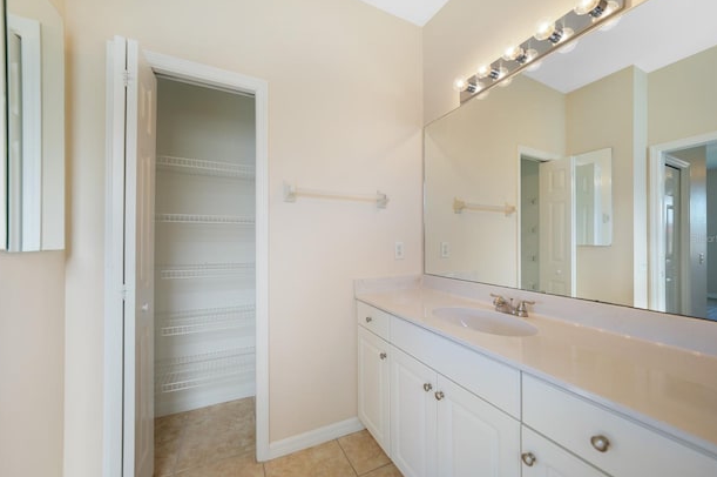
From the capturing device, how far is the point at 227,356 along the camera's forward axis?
201 cm

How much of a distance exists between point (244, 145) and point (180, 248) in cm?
89

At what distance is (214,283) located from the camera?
6.61 ft

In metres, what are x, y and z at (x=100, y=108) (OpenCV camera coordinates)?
(-1.13, -0.57, 1.19)

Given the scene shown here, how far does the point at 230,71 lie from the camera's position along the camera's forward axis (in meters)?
1.44

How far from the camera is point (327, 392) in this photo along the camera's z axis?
1.65m

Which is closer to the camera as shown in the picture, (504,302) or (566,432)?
(566,432)

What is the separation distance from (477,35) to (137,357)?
2.38 m

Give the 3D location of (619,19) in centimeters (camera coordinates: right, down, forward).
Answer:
(99, -83, 104)

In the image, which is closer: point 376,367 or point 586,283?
point 586,283

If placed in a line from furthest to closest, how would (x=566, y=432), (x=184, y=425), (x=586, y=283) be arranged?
(x=184, y=425), (x=586, y=283), (x=566, y=432)

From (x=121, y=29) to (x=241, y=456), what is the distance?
221 centimetres

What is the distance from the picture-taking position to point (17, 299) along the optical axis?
0.92 metres

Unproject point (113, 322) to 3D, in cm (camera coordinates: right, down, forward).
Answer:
(-99, 34, 110)

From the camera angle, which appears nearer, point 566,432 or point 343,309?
point 566,432

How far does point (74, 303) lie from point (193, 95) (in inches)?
61.0

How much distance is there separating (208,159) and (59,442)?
1684mm

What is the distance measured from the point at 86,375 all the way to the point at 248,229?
3.87 ft

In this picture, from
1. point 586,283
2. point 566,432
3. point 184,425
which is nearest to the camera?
point 566,432

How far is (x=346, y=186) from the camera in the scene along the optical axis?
170 centimetres

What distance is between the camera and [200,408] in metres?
1.99

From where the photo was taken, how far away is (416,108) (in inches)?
76.7

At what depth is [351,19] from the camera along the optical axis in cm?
174
